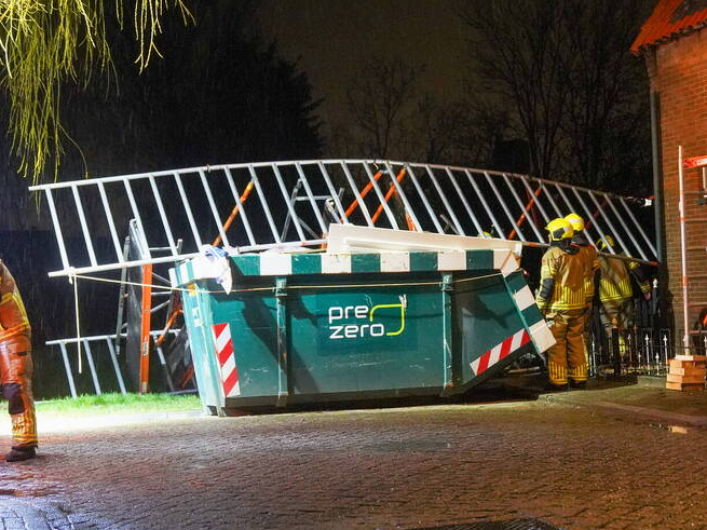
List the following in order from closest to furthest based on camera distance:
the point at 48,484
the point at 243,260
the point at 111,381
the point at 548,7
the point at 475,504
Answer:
the point at 475,504, the point at 48,484, the point at 243,260, the point at 111,381, the point at 548,7

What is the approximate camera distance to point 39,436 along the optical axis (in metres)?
9.79

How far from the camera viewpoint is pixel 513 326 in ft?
37.9

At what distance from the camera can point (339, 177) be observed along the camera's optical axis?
36757mm

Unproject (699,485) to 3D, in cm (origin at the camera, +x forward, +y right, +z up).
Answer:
(637, 219, -140)

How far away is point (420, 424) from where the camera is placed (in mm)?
9673

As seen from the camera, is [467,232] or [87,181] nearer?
[87,181]

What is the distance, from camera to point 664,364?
46.7 ft

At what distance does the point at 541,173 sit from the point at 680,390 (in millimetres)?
24652

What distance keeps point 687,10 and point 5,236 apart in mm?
19234

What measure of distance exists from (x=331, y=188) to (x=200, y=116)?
19934 mm

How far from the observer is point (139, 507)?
6.19 meters

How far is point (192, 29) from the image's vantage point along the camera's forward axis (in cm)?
3399

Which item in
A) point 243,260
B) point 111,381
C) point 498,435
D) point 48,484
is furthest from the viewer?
point 111,381

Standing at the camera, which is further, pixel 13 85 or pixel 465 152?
pixel 465 152

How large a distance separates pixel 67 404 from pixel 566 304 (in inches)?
252

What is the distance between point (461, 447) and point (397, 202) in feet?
55.2

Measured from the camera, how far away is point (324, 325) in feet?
35.8

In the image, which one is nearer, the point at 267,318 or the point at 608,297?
the point at 267,318

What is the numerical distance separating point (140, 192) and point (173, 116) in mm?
3248

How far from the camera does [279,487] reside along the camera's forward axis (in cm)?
667

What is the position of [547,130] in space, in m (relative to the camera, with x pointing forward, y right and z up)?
(35.82, 6.82, 4.73)

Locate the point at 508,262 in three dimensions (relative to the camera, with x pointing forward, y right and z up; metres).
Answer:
(11.56, 1.76, 0.02)
